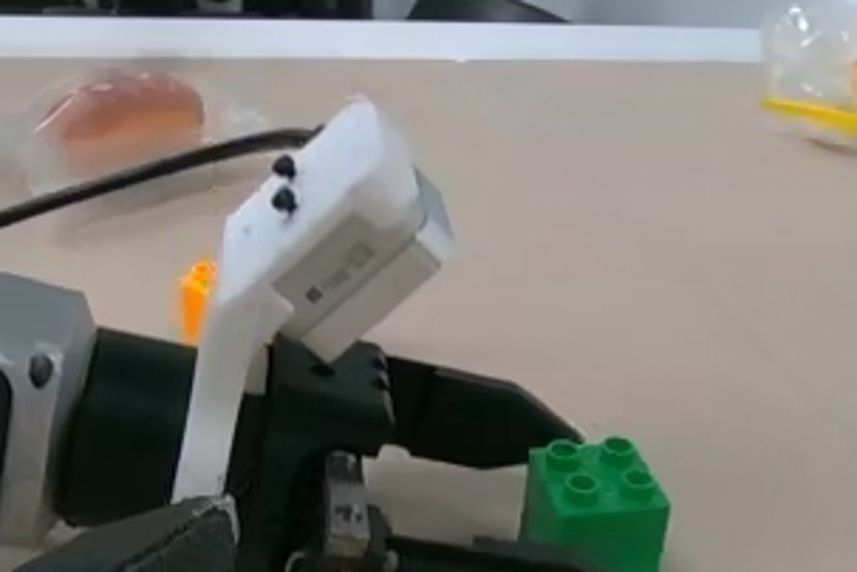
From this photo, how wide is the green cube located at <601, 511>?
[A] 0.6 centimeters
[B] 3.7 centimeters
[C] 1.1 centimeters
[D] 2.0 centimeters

B

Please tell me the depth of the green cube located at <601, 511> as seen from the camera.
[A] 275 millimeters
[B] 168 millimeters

A

